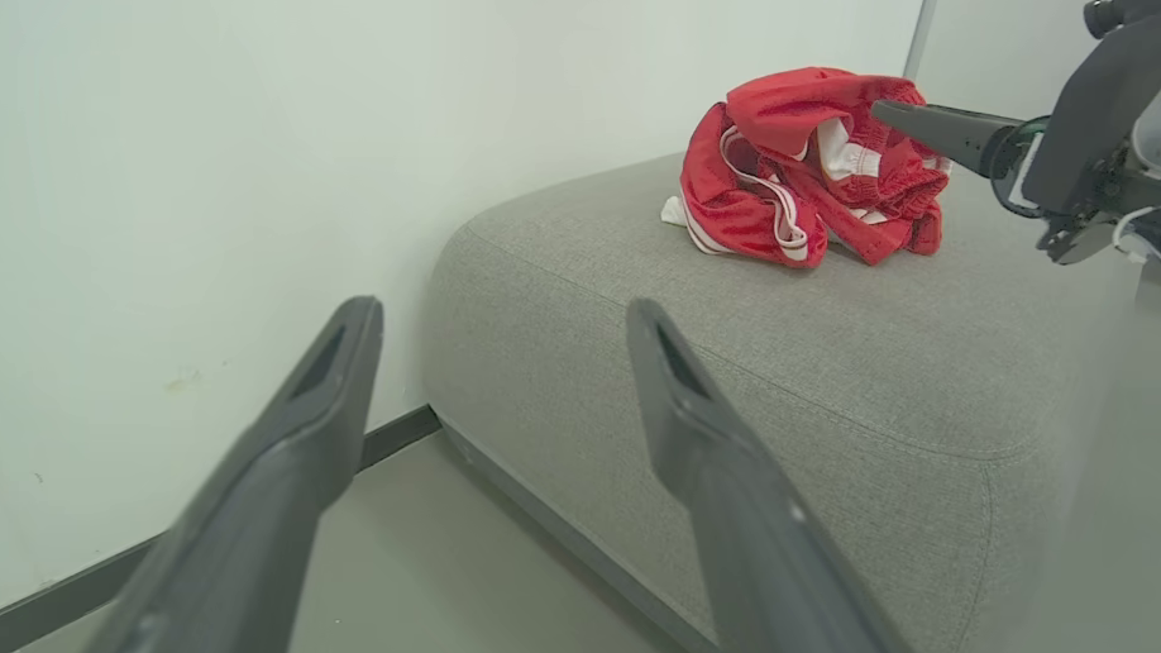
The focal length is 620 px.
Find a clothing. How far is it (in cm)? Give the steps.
Pixel: (801, 175)
Opposite edges: (687, 154), (946, 181)
Size in the image = √((946 - 687)² + (181 - 154)²) = 260 px
True size ≈ 21.7 cm
Distance from the camera = focal length × true size / size in the image = 620 × 21.7 / 260 = 51.7 cm
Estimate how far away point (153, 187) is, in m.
0.50
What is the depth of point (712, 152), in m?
0.54
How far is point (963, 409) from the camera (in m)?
0.39
